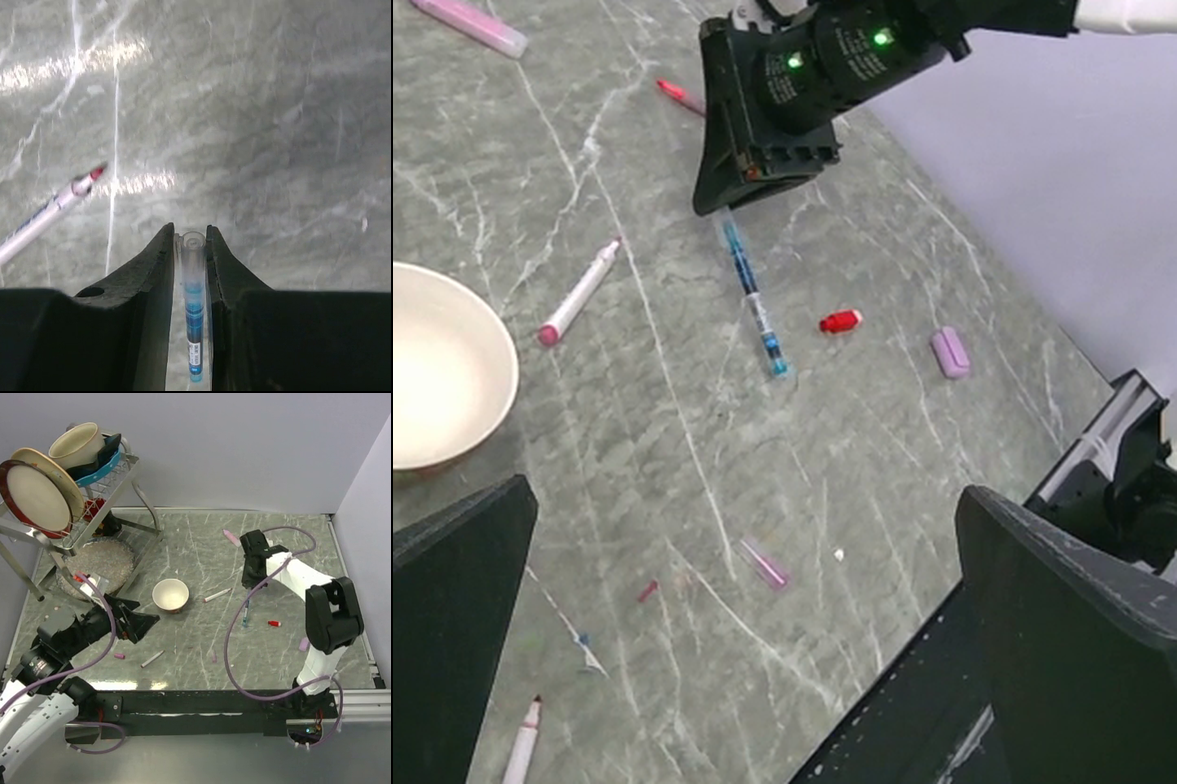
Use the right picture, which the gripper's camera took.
<question>What's the z-distance of the red cap at (838, 319) from the camera? Give it in centimetres.</question>
<answer>59.2 cm</answer>
<question>What's the z-distance of the spot at pixel (497, 733) from the camera? Give it in centimetres.</question>
<answer>33.8 cm</answer>
<question>What's the z-distance of the blue pen at (755, 304) from the camera? Give it in centimetres.</question>
<answer>55.8 cm</answer>
<question>What's the z-distance of the lilac cap at (949, 351) from the camera? Give it in centimetres.</question>
<answer>64.1 cm</answer>
